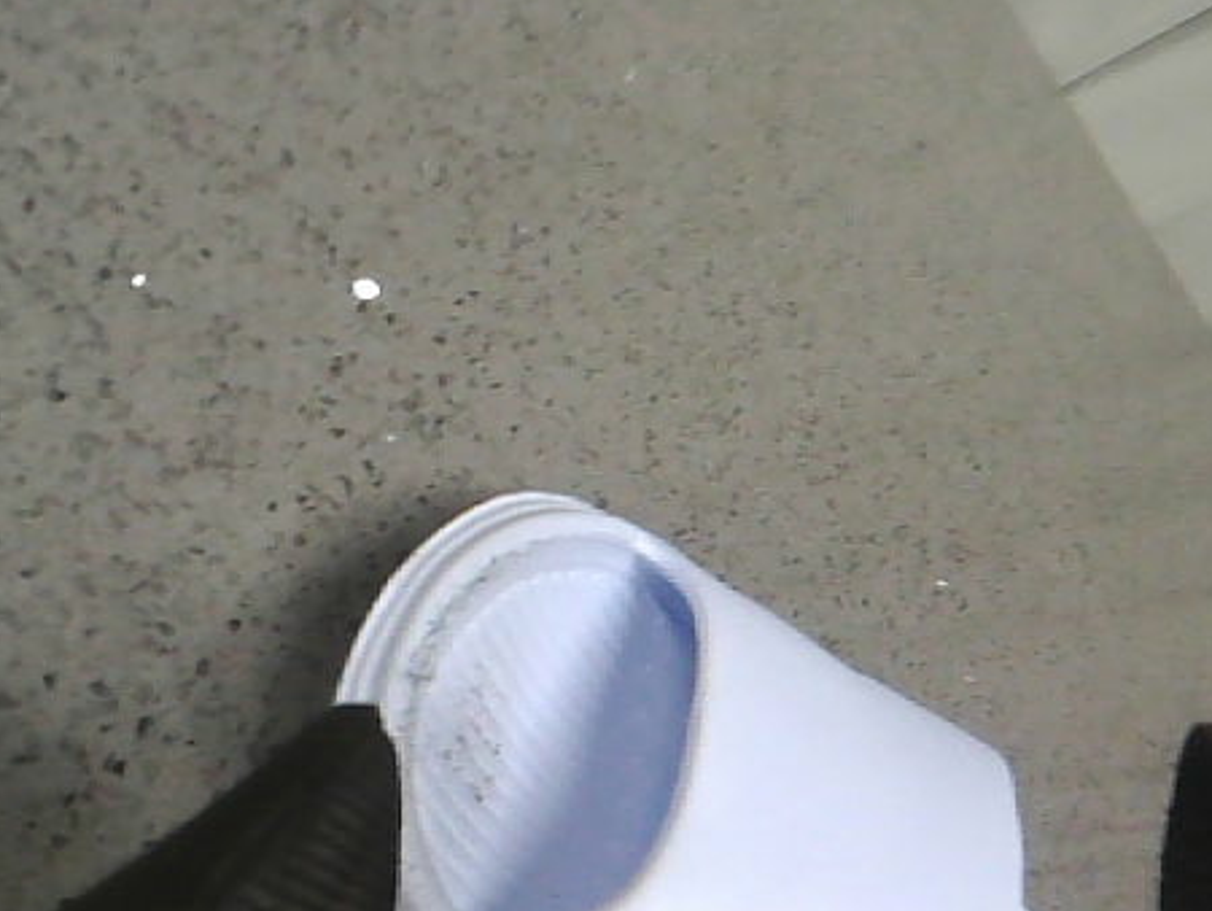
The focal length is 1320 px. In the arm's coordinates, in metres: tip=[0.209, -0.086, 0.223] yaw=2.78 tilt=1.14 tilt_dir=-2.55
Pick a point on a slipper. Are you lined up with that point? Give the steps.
Slipper: at (709, 890)
Going straight down, the gripper lands at: (109, 902)
Offset right in the image ≈ 0.063 m
Offset up in the image ≈ 0.006 m
Image right, in the arm's axes = (cos(yaw), sin(yaw)) = (cos(2.78), sin(2.78)) = (-0.935, 0.354)
Image up, in the arm's axes = (-sin(yaw), cos(yaw)) = (-0.354, -0.935)
Move = offset right × image right + offset up × image up = 0.063 × (-0.935, 0.354) + 0.006 × (-0.354, -0.935) = (-0.061, 0.017) m
Target = tip + move = (0.209, -0.086) + (-0.061, 0.017) = (0.148, -0.069) m
Length of the move = √((-0.061)² + 0.017²) = 0.063 m
Lined up (within 0.02 m)? 0.063 ≥ 0.02, so no
